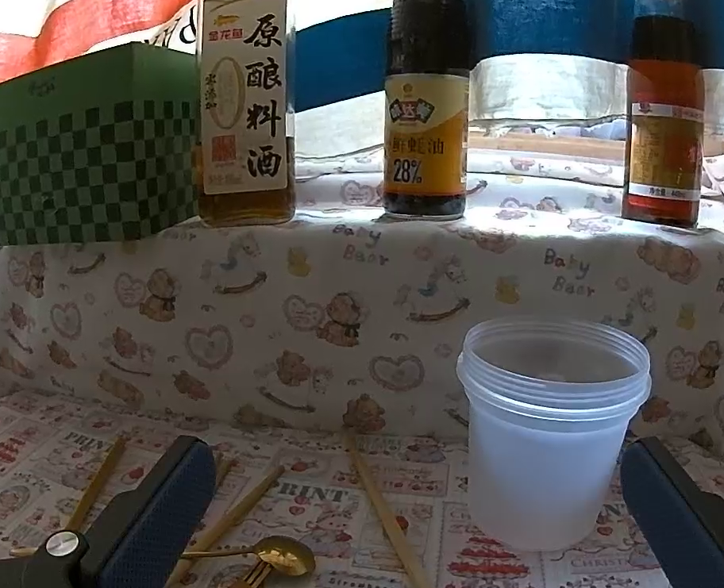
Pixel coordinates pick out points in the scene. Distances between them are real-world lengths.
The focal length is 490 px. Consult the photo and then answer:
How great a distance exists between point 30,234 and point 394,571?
0.348 metres

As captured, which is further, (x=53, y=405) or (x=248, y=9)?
(x=53, y=405)

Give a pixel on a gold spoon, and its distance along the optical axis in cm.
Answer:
(277, 557), 20.9 cm

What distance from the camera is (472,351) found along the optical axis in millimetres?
240

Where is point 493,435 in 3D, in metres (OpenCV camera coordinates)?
(0.059, 0.065, 0.212)

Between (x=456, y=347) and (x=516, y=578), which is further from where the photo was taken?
(x=456, y=347)

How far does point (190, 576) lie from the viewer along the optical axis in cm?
20.6

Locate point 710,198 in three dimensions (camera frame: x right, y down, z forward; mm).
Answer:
(320, -91, 362)

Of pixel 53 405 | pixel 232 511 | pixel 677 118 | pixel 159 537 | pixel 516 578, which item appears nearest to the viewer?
pixel 159 537

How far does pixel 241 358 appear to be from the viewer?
33.4 cm

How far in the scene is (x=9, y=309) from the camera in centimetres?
36.0

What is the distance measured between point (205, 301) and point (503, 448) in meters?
0.220

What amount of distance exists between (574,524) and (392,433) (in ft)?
0.499

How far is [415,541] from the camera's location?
23.5 centimetres

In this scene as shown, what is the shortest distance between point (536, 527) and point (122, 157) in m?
0.328

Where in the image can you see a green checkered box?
[94, 159]

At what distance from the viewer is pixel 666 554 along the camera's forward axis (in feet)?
0.226

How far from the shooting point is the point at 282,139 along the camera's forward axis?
317 millimetres

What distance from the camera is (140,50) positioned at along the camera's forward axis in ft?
0.883
